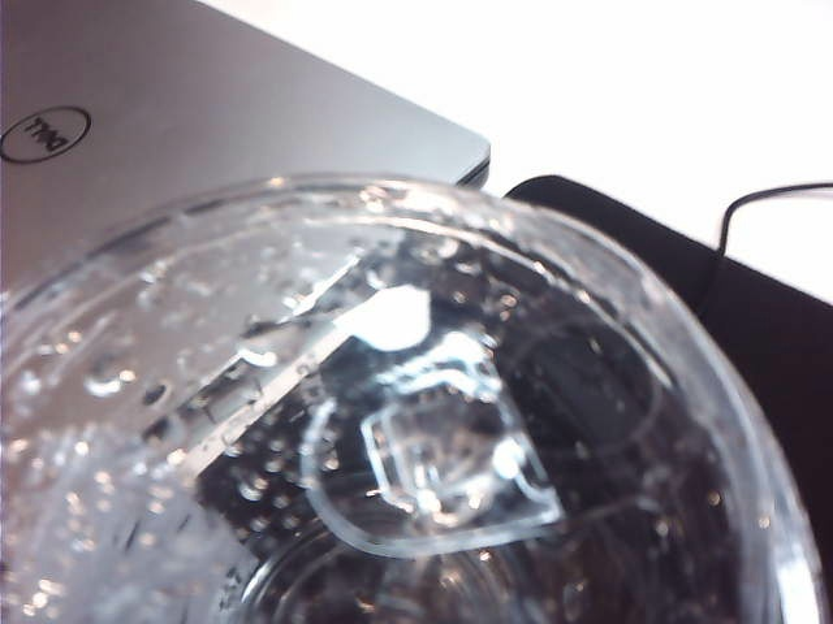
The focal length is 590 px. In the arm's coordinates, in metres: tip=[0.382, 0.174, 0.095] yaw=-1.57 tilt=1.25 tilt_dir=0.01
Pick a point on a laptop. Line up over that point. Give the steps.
Laptop: at (143, 104)
Spot straight below the gripper: below the picture
Offset right in the picture ≈ -0.126 m
Offset up in the picture ≈ 0.213 m
Picture right, in the arm's axes = (cos(yaw), sin(yaw)) = (cos(-1.57), sin(-1.57)) = (0.001, -1.000)
Picture up, in the arm's axes = (-sin(yaw), cos(yaw)) = (1.000, 0.001)
Move = offset right · picture right + offset up · picture up = -0.126 · (0.001, -1.000) + 0.213 · (1.000, 0.001) = (0.213, 0.126) m
Target = tip + move = (0.382, 0.174) + (0.213, 0.126) = (0.595, 0.300) m
Length of the move = √(0.213² + 0.126²) = 0.247 m
Lined up before moving (within 0.02 m)? 0.247 ≥ 0.02, so no
